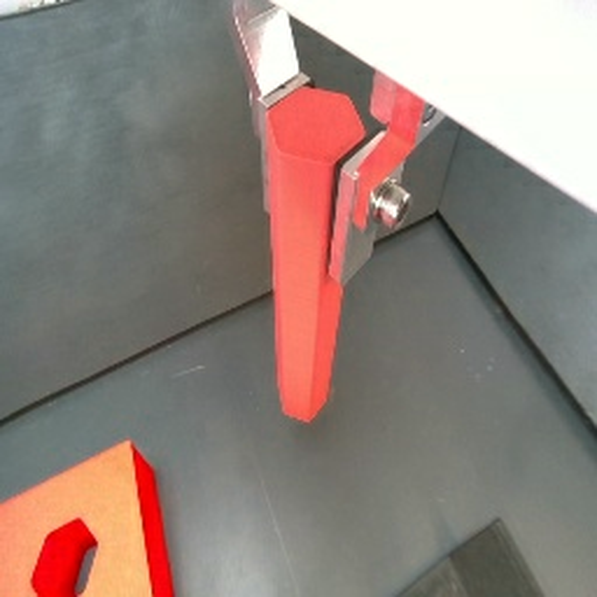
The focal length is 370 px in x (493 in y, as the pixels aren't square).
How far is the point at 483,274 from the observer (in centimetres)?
35.1

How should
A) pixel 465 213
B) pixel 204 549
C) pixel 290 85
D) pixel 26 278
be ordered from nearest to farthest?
pixel 290 85 → pixel 204 549 → pixel 26 278 → pixel 465 213

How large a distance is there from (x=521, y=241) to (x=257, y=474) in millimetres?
279

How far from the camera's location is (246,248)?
329 millimetres

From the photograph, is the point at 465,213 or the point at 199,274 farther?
the point at 465,213

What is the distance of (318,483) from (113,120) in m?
0.26

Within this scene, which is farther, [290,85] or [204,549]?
[204,549]

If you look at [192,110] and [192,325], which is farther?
[192,325]

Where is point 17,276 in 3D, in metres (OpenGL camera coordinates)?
(-0.210, 0.014, -0.278)

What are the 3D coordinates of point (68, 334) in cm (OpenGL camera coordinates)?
(-18.1, -2.0, -29.4)

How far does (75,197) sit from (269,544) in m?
0.24

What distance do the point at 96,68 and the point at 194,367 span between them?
191mm

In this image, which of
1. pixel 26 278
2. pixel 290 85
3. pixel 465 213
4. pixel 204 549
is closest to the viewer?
pixel 290 85

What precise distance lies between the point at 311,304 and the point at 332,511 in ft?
0.51

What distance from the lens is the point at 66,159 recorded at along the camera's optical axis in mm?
277

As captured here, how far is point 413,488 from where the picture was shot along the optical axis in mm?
272

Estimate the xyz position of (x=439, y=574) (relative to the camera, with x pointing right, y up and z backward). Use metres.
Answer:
(0.099, -0.137, -0.241)

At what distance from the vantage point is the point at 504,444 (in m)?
0.29

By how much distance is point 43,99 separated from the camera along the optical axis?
0.878 feet

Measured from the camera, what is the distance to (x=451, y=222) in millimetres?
376

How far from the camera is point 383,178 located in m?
0.11

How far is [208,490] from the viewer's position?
0.890 ft

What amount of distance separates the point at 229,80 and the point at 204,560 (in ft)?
0.92
